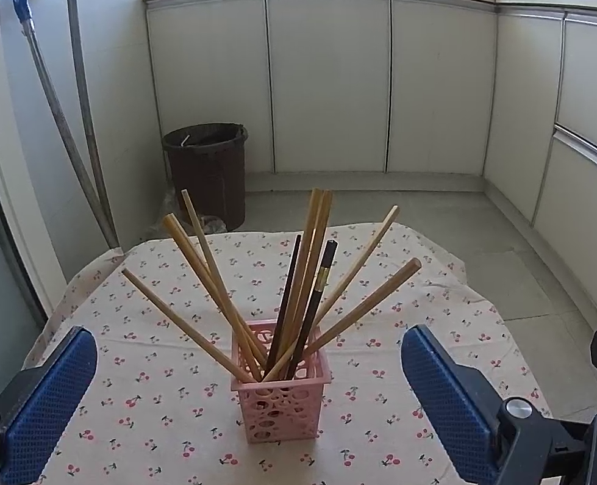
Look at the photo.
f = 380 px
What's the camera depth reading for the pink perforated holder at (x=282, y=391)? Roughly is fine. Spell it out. two hundred seventy-nine millimetres
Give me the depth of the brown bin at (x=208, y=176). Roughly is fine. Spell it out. one thousand twenty-seven millimetres
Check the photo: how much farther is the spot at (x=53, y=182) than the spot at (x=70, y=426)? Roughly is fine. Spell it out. two hundred eighty-seven millimetres
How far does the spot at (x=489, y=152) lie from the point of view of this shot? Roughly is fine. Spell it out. one thousand two hundred fifty-eight millimetres
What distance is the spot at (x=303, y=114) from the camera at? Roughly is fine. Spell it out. one thousand two hundred ten millimetres
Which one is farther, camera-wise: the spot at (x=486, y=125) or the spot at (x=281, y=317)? the spot at (x=486, y=125)
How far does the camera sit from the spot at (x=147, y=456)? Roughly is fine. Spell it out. three hundred millimetres
